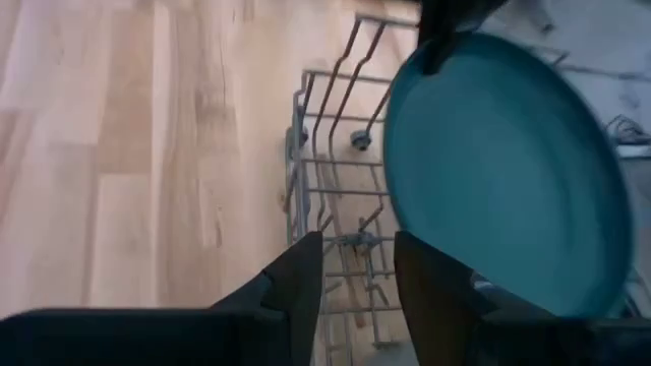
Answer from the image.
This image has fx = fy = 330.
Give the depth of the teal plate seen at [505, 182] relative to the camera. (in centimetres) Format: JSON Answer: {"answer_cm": 21.3}
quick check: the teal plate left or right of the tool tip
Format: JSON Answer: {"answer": "right"}
